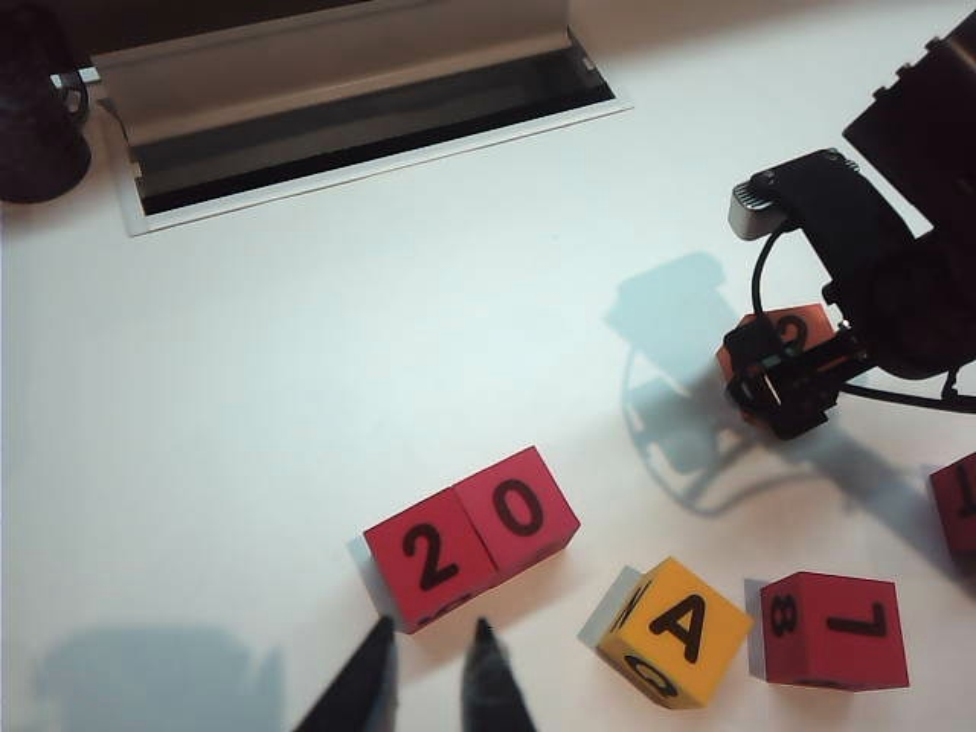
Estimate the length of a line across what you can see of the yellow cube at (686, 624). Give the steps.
Real size: about 6.5 cm
Endpoints: (640, 686), (713, 589)
Size in pixels = sqrt((713 - 640)^2 + (686 - 589)^2) = 121 px
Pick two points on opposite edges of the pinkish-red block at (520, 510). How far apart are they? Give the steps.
Real size: about 4.9 cm
Endpoints: (477, 533), (560, 491)
Size in pixels = sqrt((560 - 477)^2 + (533 - 491)^2) = 93 px
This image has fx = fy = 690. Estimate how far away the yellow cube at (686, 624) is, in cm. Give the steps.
Depth = focal length * real size / size in pixels = 690 * 6.5 / 121 = 37.1 cm
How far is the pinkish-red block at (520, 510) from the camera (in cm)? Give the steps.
Depth = focal length * real size / size in pixels = 690 * 4.9 / 93 = 36.4 cm
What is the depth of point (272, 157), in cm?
52.0
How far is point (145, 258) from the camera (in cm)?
47.1
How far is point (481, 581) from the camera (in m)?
0.34
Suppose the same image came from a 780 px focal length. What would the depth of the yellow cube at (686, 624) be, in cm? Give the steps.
Depth = focal length * real size / size in pixels = 780 * 6.5 / 121 = 41.9 cm
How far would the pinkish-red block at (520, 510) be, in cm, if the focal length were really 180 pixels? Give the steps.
Depth = focal length * real size / size in pixels = 180 * 4.9 / 93 = 9.5 cm
